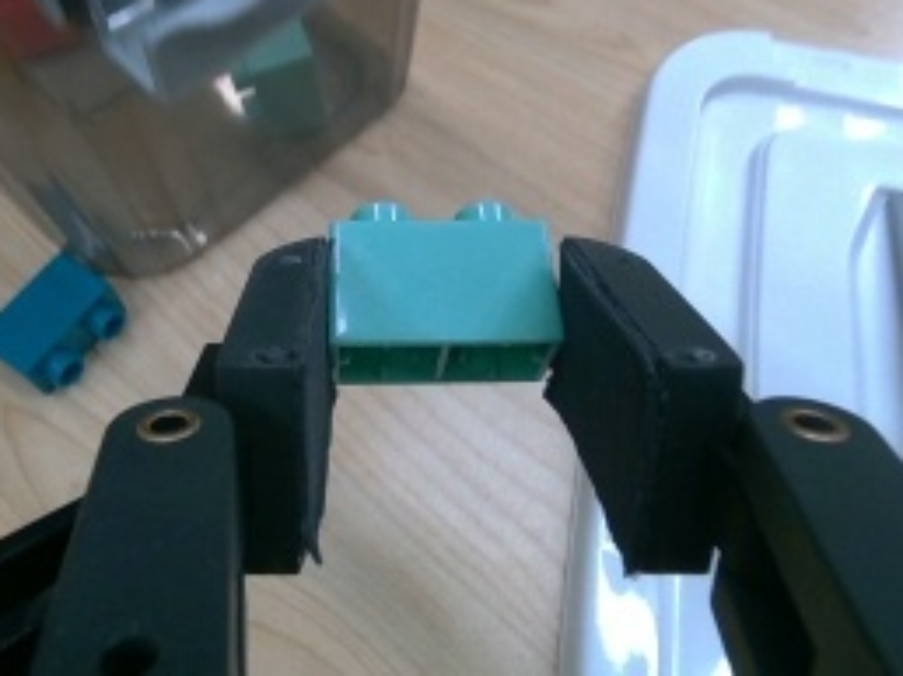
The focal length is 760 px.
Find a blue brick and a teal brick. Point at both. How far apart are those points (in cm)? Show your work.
Blue brick: at (61, 316), depth ~ 19.7 cm
Teal brick: at (442, 313), depth ~ 9.5 cm
Gap across the image ~ 9.1 cm
Depth gap = 19.7 - 9.5 = 10.2 cm
Total distance = sqrt(gap across the image**2 + depth gap**2) = sqrt(9.1**2 + 10.2**2) = 13.7 cm
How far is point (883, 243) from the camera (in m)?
0.211
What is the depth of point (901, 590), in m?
0.050
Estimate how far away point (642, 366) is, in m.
0.074
